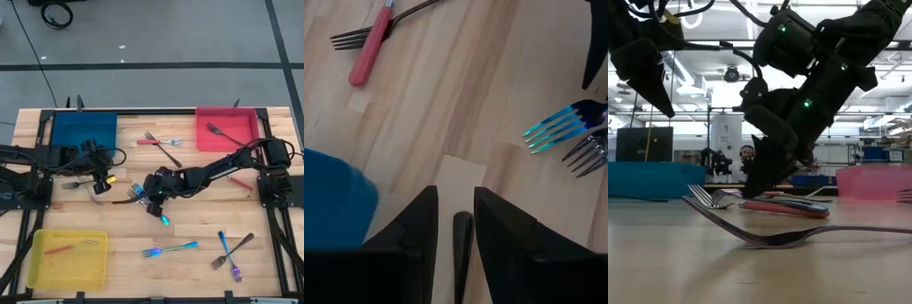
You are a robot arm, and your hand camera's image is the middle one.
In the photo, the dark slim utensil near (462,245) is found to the right of the gripper.
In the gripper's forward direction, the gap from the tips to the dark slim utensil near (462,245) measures 9.5 centimetres.
